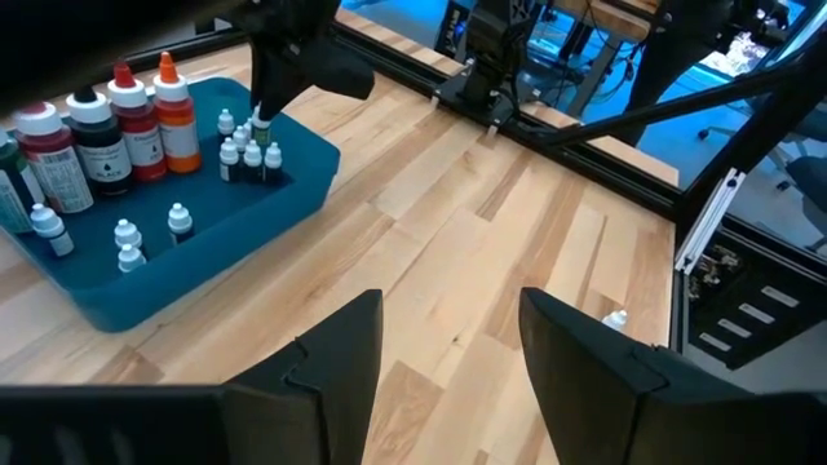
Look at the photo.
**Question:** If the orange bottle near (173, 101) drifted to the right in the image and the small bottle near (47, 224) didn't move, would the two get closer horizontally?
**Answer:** no

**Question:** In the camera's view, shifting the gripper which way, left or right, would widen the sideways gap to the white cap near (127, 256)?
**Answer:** right

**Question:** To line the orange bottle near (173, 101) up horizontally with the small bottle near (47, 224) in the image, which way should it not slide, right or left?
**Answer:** right

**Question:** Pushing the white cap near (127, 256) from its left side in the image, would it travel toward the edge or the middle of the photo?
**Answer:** the middle

